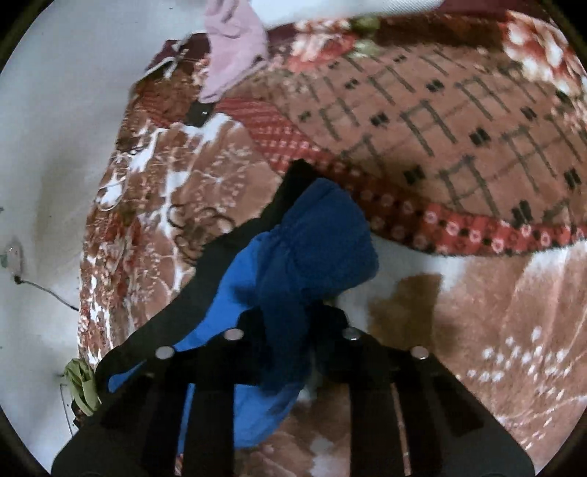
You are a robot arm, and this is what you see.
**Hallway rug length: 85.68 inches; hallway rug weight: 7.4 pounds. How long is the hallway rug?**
85.68 inches

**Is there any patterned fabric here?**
Yes, there is.

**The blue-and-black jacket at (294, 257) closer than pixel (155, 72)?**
Yes

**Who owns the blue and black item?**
The photo can't show who owns it.

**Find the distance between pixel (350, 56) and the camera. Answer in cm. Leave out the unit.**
18.6

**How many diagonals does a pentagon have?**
Five diagonals

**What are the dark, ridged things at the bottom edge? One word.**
Gripper

